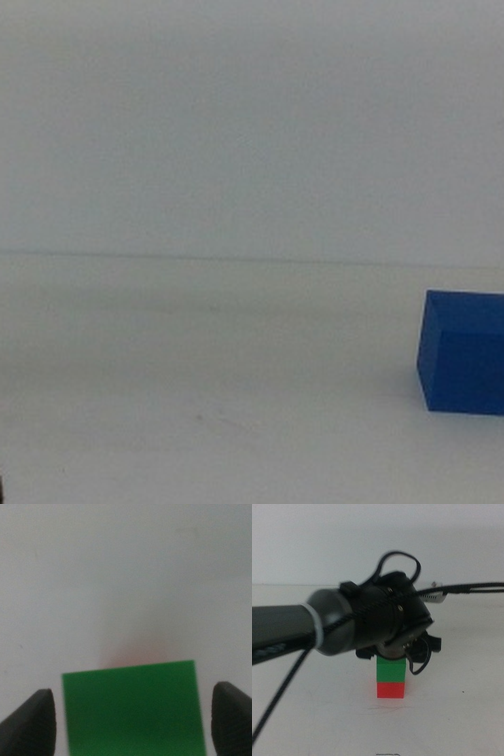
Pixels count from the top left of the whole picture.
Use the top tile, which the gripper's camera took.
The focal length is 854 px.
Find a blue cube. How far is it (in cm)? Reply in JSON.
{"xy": [478, 353], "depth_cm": 46.8}
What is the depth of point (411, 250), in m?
0.69
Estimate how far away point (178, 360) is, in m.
0.53
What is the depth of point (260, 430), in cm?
46.1
